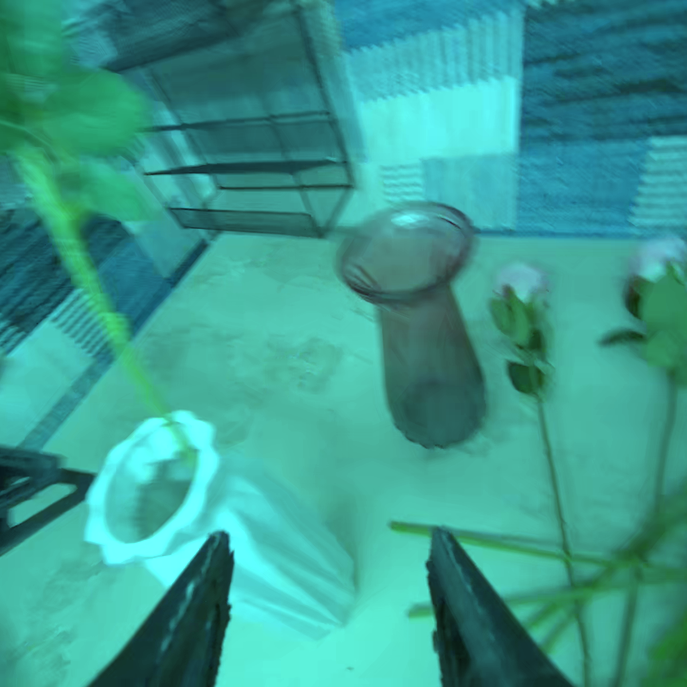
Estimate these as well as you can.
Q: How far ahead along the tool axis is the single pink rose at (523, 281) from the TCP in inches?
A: approx. 14.4 in
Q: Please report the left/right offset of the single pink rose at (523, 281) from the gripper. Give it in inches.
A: right: 9.0 in
